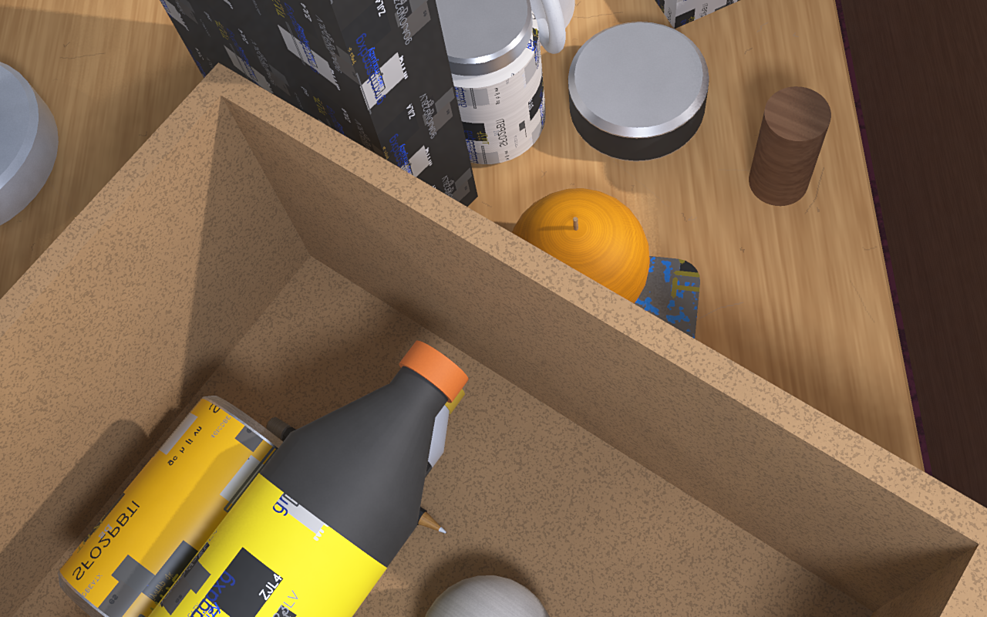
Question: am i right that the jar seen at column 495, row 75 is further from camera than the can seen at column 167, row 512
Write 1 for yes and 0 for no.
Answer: 1

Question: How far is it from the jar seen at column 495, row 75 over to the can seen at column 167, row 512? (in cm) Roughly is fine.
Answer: That's roughly 29 centimetres.

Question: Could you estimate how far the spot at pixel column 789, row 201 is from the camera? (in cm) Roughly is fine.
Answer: I'd say 64 centimetres.

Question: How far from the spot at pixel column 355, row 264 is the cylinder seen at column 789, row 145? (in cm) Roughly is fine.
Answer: That's roughly 25 centimetres.

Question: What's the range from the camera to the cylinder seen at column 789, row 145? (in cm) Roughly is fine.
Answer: 58 centimetres, roughly.

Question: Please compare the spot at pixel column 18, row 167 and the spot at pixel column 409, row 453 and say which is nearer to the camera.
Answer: The spot at pixel column 409, row 453 is in front.

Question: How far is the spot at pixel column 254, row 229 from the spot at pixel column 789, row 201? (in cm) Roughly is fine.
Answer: My estimate is 31 centimetres.

